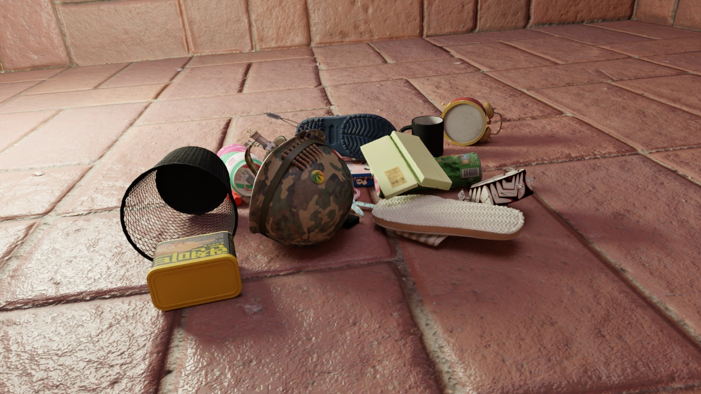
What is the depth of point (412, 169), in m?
0.970
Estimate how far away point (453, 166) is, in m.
1.020
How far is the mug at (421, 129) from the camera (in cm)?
124.2
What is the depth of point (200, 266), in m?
0.752
